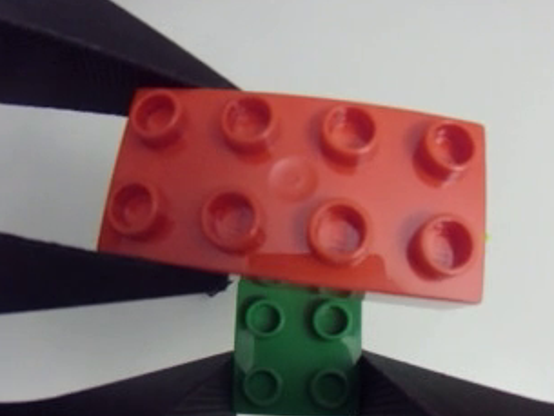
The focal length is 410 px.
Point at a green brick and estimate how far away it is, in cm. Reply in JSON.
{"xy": [302, 340], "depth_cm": 9.7}
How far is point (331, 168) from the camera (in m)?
0.063
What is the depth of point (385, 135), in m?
0.063
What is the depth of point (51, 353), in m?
0.240
